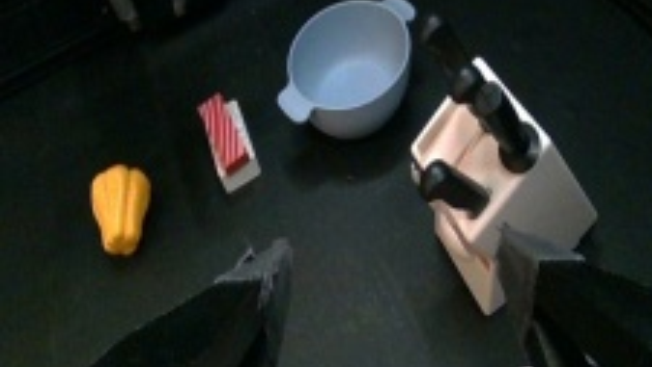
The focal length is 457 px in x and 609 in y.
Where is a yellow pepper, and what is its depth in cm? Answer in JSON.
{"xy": [120, 212], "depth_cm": 40.1}
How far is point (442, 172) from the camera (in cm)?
22.6
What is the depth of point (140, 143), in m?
0.49
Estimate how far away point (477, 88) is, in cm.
21.8
